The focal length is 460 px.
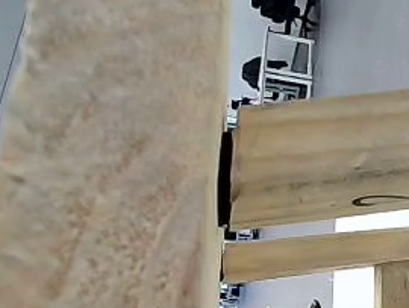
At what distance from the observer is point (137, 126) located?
70 millimetres

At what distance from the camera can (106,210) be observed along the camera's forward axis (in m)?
0.07

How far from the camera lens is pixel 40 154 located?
2.79 inches

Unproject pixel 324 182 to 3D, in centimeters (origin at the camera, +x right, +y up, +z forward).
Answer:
(2.5, -0.6, 9.3)

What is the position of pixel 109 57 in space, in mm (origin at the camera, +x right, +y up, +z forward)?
(-12, 12, 67)

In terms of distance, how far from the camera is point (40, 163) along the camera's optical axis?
0.07m

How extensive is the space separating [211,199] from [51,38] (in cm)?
2.9

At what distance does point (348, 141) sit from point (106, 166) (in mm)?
46

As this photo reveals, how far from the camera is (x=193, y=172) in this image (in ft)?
0.23

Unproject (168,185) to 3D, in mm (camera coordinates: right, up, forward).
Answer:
(-5, -5, 67)

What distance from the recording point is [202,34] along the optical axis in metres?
0.07

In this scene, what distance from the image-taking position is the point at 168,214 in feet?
0.22

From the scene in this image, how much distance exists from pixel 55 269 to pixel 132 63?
0.03 metres

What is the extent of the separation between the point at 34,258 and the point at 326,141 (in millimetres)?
55

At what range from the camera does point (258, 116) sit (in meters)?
0.09

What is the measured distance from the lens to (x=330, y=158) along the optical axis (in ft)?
0.29
